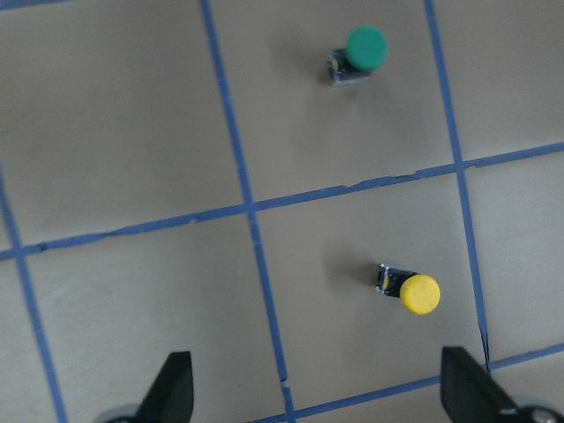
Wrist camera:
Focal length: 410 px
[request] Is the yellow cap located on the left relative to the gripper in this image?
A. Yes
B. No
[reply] B. No
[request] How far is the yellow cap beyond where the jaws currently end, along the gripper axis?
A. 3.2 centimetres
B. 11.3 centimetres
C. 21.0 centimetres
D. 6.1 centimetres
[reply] C. 21.0 centimetres
